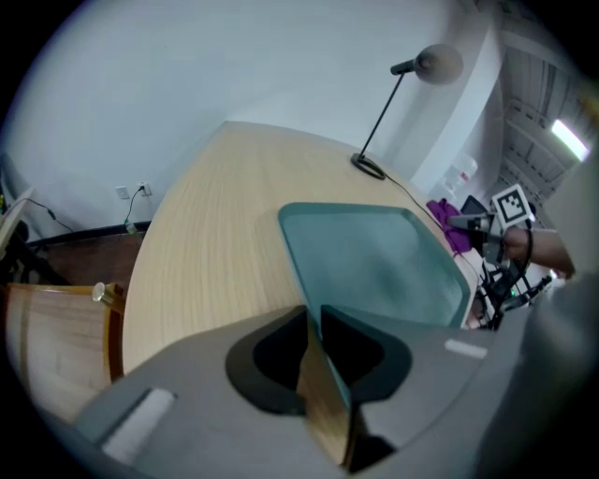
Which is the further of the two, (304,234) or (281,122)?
(281,122)

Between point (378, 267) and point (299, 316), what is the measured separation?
12.7 centimetres

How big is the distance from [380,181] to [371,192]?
0.529 ft

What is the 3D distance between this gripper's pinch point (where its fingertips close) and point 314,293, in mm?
13

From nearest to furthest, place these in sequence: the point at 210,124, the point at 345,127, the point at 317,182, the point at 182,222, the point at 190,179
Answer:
the point at 182,222 → the point at 190,179 → the point at 317,182 → the point at 210,124 → the point at 345,127

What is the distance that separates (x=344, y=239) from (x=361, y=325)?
123 mm

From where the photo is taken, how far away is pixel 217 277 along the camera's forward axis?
108 millimetres

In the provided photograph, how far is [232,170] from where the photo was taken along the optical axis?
0.726 ft

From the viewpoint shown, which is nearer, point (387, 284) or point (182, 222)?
point (182, 222)

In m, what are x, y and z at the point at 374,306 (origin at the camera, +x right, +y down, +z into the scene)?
(0.081, 0.077, 0.137)

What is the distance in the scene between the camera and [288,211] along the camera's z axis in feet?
0.583

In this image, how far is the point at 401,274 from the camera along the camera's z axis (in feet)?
0.555

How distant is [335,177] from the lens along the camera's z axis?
32.0 cm

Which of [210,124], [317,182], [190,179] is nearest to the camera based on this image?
[190,179]

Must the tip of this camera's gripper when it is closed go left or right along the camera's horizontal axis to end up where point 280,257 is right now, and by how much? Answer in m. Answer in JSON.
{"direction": "left", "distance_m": 0.030}

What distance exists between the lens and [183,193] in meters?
0.156

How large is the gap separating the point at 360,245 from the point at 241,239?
0.149 meters

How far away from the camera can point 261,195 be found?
0.196 metres

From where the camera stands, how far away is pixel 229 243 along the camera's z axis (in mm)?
132

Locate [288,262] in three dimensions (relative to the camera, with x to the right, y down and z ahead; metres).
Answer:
(-0.013, 0.025, 0.138)

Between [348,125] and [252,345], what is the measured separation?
1041 mm

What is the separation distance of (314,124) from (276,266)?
2.845ft

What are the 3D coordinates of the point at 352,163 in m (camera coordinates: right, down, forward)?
(0.183, -0.273, 0.463)

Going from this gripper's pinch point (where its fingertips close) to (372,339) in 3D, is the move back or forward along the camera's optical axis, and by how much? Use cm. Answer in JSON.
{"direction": "back", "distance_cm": 5.6}

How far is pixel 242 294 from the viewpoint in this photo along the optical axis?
0.106 metres

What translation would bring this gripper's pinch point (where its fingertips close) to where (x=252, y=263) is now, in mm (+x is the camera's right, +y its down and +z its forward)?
(-55, -29, 17)
